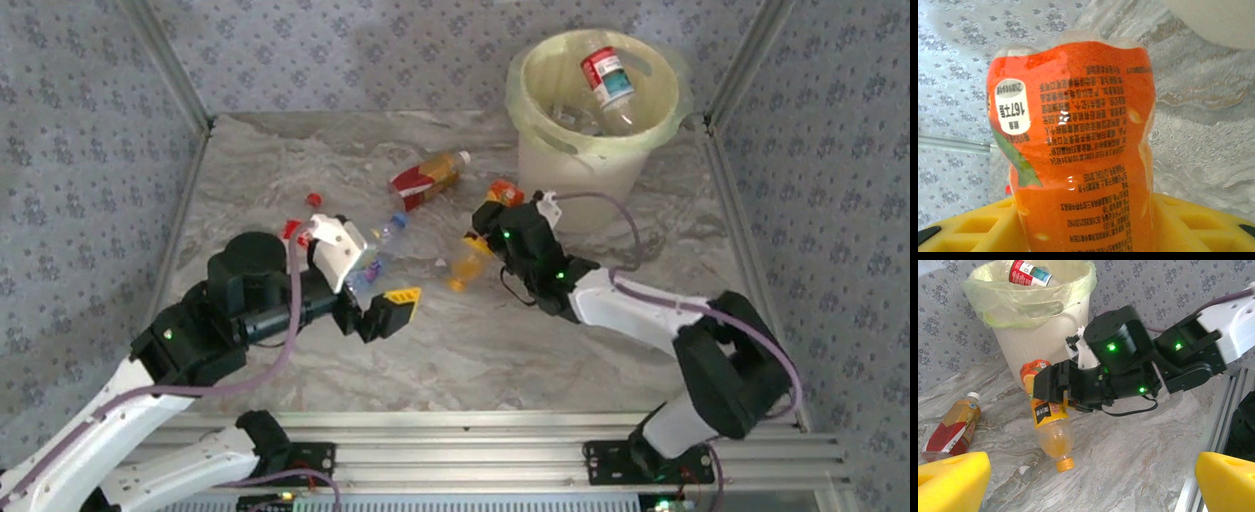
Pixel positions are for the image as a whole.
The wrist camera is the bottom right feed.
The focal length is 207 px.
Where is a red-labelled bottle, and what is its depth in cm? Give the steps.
Position in the image: (951, 430)
Edge pixels: (942, 420), (971, 440)
Apparent size = sqrt((971 - 942)^2 + (440 - 420)^2) = 35 px
Actual size: about 7.4 cm
Distance from the camera = focal length * actual size / apparent size = 207 * 7.4 / 35 = 43.8 cm
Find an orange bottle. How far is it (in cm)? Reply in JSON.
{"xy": [1052, 435], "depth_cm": 33.9}
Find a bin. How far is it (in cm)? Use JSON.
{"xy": [1047, 333], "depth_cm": 43.7}
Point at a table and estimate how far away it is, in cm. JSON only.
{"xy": [1139, 465], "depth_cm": 44.3}
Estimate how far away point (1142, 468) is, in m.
0.440
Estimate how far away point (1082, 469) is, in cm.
43.7
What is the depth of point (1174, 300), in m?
0.690
